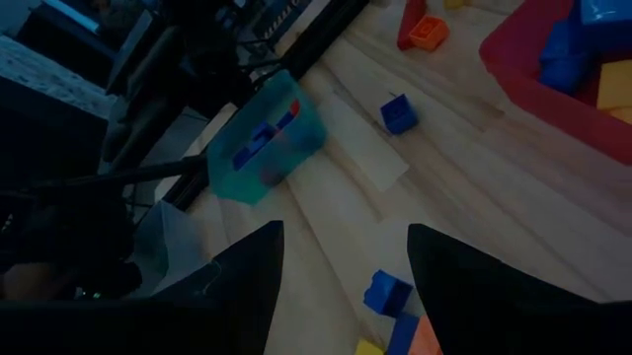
[request] Suppose the image is mirrored across its vertical midline. Is the small blue block at (565,70) then left or right of centre?
[reply] left
[request] Which side should I shove the small blue block at (565,70) from, left or right, so it slides out of the frame across the closer side edge?
[reply] left
[request] If a second camera were placed far out along the first camera's view direction, facing back at it, which object would it see as more distant, the small blue block at (565,70) or the orange cube at (431,31)?
[reply] the small blue block
[request] To nudge the orange cube at (431,31) with the gripper, which way should the gripper head, left or right, from the camera's view?
[reply] right
[request] Leaving out the nearer of the orange cube at (431,31) and the small blue block at (565,70) to the camera, is the small blue block at (565,70) the one left?
[reply] no
